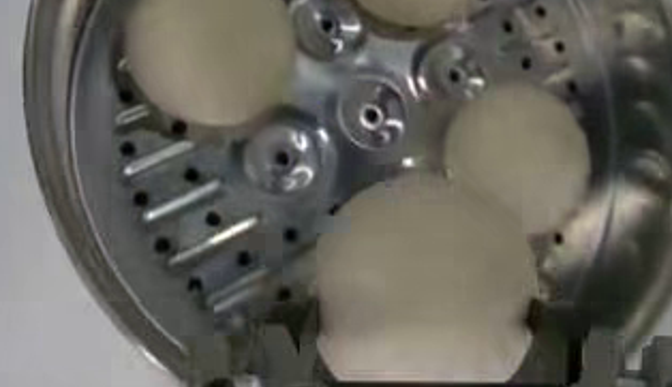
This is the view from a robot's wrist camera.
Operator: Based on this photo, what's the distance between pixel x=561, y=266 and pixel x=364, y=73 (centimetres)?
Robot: Somewhere around 13.5 cm.
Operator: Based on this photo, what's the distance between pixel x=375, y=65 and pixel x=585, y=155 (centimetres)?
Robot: Somewhere around 11.3 cm.
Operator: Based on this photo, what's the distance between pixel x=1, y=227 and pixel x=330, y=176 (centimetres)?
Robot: Somewhere around 23.4 cm.
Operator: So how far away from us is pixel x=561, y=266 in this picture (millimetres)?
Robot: It's roughly 327 mm from the lens.
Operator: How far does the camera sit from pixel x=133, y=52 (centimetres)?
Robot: 31.9 cm from the camera.
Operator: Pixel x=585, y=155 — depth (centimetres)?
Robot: Maybe 32.4 cm.
